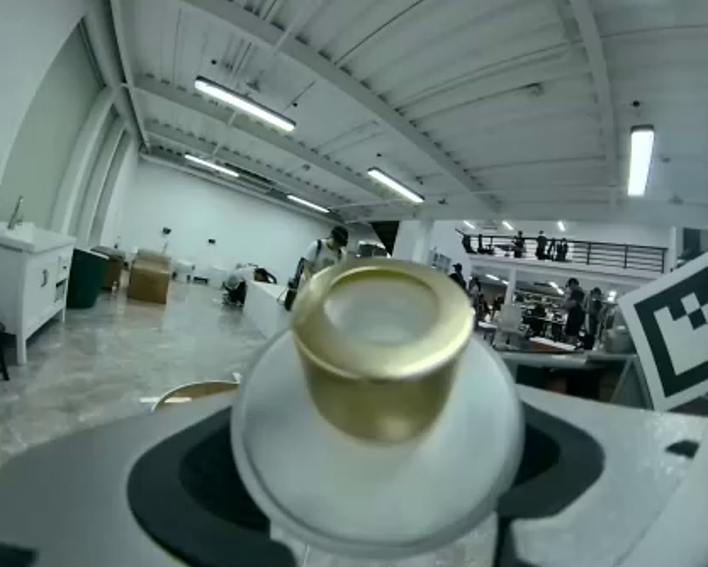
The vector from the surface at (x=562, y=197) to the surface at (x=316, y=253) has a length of three hundred eighty centimetres.
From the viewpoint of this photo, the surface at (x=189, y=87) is two hundred forty-eight centimetres away.
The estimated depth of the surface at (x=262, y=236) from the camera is five hundred seventy-five centimetres.
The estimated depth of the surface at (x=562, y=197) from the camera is three hundred eleven centimetres.
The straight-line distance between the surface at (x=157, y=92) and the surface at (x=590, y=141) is five hundred seventeen centimetres.
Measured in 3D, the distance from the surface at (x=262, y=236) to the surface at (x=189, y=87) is three hundred fifty-six centimetres.
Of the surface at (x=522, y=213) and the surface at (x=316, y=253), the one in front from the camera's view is the surface at (x=316, y=253).
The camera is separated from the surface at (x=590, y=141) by one hundred seventy-seven centimetres.
